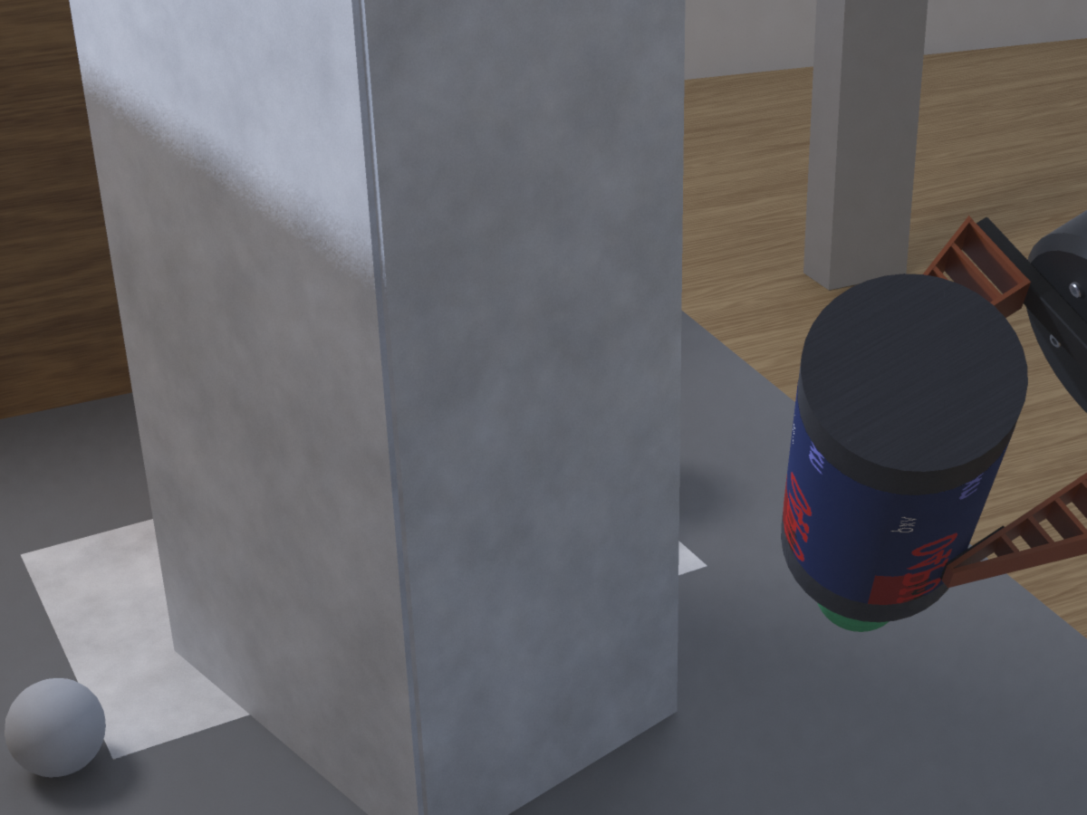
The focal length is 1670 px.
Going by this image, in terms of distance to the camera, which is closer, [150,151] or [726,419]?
[150,151]

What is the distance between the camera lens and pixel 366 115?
0.71m

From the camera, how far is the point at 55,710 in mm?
949

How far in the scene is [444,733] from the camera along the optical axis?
0.88 metres

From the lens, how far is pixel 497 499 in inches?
33.17

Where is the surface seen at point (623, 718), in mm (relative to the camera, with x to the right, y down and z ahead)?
(47, 183, 979)

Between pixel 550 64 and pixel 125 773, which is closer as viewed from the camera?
pixel 550 64

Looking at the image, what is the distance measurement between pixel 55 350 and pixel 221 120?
2.313ft

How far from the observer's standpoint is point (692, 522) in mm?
1206

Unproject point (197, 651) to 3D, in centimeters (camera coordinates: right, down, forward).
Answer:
(-21.9, 15.4, 105.4)

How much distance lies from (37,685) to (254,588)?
0.14 meters

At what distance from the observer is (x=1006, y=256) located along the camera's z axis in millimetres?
529

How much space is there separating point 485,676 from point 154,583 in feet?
1.19

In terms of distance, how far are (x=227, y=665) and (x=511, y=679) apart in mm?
217

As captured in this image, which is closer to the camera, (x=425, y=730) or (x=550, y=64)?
(x=550, y=64)

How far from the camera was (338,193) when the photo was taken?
74.5cm

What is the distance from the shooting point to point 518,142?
0.77m
